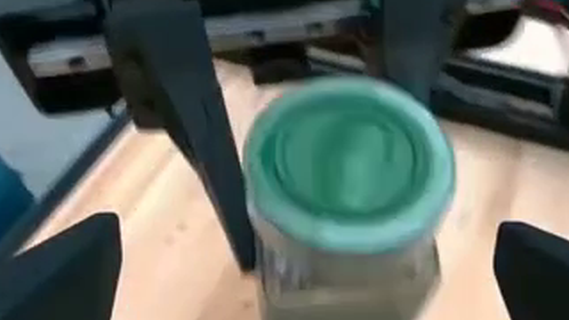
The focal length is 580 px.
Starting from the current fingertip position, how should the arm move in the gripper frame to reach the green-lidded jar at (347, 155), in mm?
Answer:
That's 8 millimeters to the right, 13 millimeters up and 13 millimeters forward.
